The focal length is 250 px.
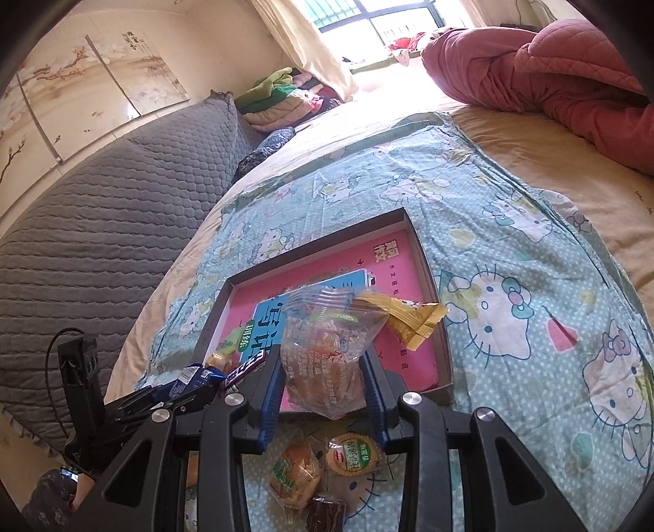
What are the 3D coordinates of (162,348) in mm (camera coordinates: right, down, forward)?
(-313, 120, 405)

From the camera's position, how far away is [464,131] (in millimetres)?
409

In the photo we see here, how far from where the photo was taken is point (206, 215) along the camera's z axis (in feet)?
3.147

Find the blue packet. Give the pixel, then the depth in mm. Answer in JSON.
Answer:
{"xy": [191, 381], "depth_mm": 211}

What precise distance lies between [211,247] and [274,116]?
1.432 m

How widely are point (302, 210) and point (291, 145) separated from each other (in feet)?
2.572

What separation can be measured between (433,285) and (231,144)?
1426 mm

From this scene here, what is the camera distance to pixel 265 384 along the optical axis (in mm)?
87

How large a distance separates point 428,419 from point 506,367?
13.2 centimetres

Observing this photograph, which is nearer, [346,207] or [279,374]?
[279,374]

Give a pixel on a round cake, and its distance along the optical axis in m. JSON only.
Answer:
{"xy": [354, 454], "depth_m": 0.144}

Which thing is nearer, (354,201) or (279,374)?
(279,374)

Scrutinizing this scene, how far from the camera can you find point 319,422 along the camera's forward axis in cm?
19.4

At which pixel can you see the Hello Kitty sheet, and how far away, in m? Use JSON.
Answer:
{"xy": [531, 287], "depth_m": 0.173}

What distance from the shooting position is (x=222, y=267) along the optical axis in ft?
1.699

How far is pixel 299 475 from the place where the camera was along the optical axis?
13.7cm

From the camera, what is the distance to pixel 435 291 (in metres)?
0.192

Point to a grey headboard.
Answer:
(101,213)

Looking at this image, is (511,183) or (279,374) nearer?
(279,374)

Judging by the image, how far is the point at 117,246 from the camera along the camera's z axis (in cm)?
58.8

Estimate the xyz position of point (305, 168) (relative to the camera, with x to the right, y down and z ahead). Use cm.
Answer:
(-4.9, -32.4, 63.5)

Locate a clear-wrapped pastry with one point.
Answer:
(327, 356)

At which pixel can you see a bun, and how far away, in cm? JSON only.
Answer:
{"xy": [294, 475], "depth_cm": 13.8}
